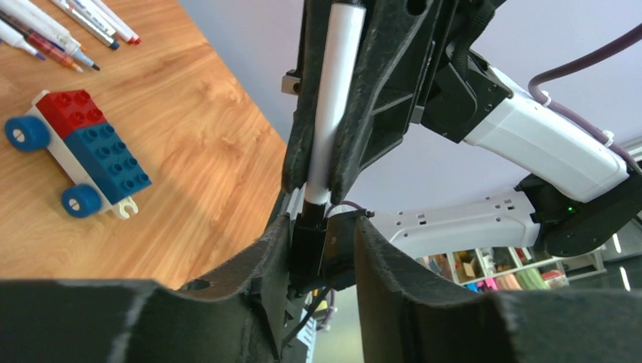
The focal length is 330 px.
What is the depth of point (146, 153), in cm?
35.8
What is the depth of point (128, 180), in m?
0.270
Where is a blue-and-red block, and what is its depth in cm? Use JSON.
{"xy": [70, 111], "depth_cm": 25.4}
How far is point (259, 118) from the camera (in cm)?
61.6
